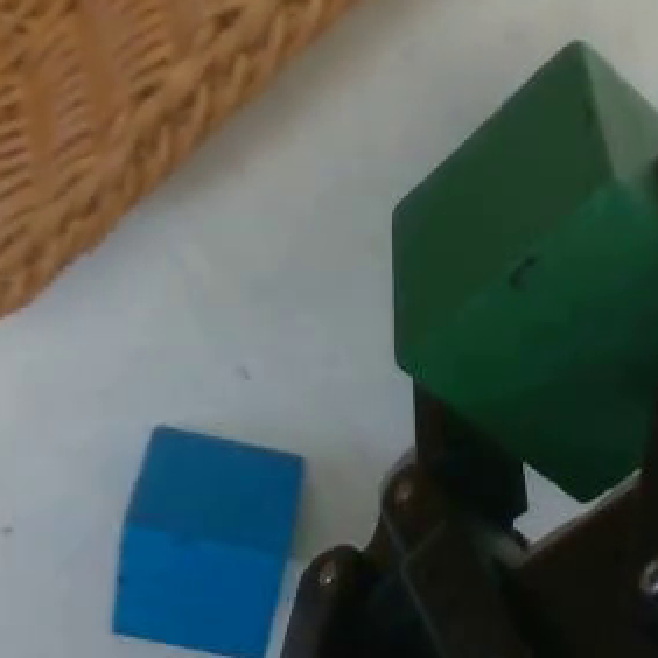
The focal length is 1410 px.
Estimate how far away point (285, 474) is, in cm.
44.9
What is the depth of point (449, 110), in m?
0.37
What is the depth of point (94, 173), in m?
0.33
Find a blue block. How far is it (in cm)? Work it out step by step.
Location: (201, 540)
Endpoints: (185, 648), (226, 440)
Span in pixels = sqrt((226 - 185)^2 + (648 - 440)^2) = 212 px
Real span ≈ 6.7 cm
Distance from the camera = focal length * real span / span in pixels = 1410 * 6.7 / 212 = 44.6 cm
